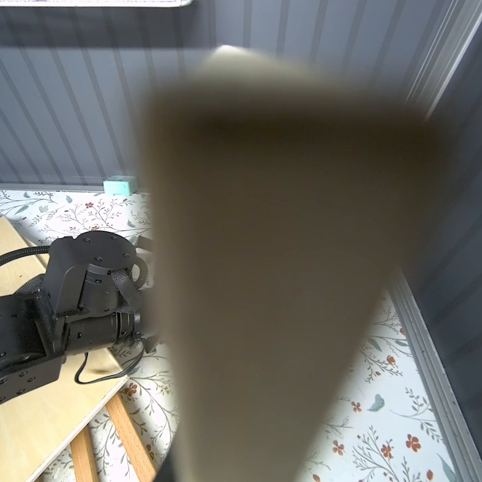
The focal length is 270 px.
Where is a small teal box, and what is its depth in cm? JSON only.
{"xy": [120, 184], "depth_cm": 60.8}
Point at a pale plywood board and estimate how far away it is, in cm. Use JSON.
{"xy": [5, 446], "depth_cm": 28.9}
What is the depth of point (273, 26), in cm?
42.8
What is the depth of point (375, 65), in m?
0.45
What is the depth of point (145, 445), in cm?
33.9
